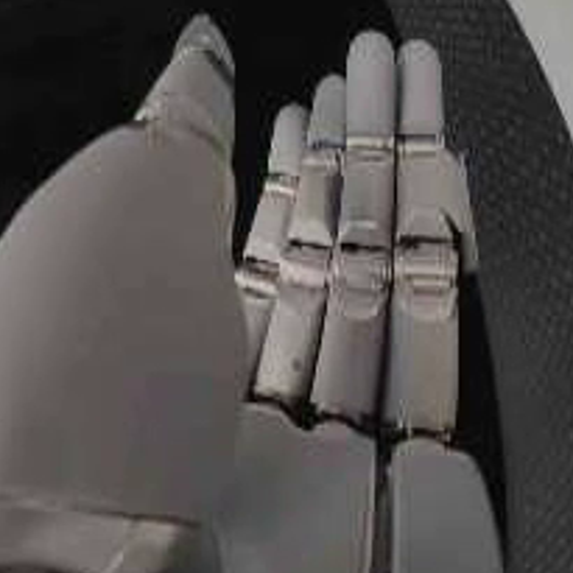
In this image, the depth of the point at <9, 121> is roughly 630 mm.
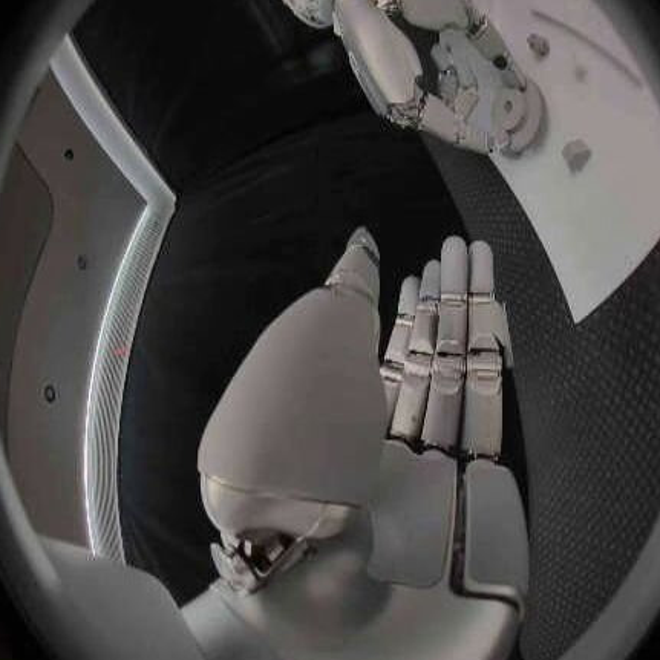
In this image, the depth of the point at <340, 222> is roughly 796 mm.
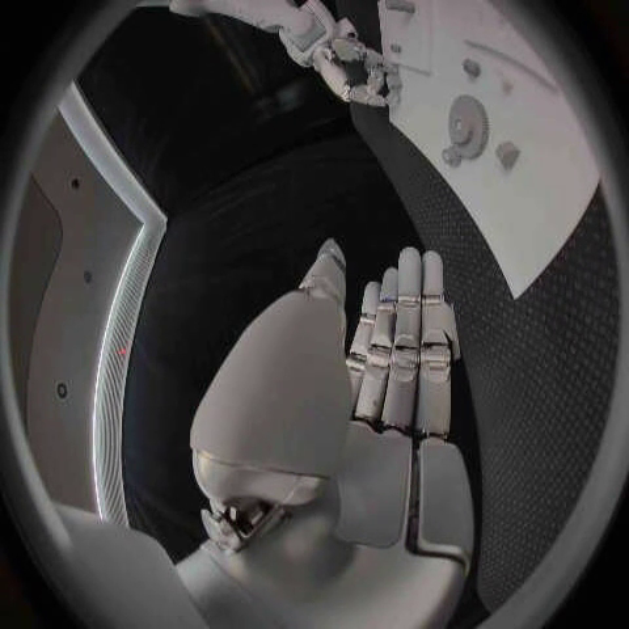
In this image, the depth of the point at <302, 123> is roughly 1046 mm.
